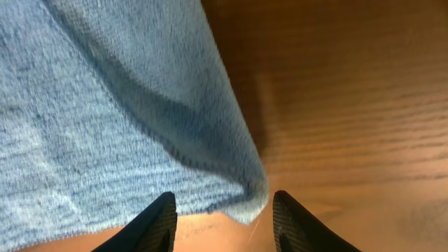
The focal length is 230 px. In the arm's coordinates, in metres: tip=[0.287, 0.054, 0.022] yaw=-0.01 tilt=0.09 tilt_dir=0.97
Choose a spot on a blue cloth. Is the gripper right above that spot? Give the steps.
Blue cloth: at (123, 129)
Where the gripper would land: (219, 174)
Error right in the picture ≈ -0.047 m
Error up in the picture ≈ 0.025 m
Picture right, in the arm's axes = (cos(yaw), sin(yaw)) = (cos(-0.01), sin(-0.01)) = (1.000, -0.010)
Picture up, in the arm's axes = (-sin(yaw), cos(yaw)) = (0.010, 1.000)
Move = error right × picture right + error up × picture up = -0.047 × (1.000, -0.010) + 0.025 × (0.010, 1.000) = (-0.047, 0.025) m
New position = tip + move = (0.287, 0.054) + (-0.047, 0.025) = (0.240, 0.079) m
Length of the move = √((-0.047)² + 0.025²) = 0.053 m
Lined up (within 0.02 m)? 0.053 ≥ 0.02, so no
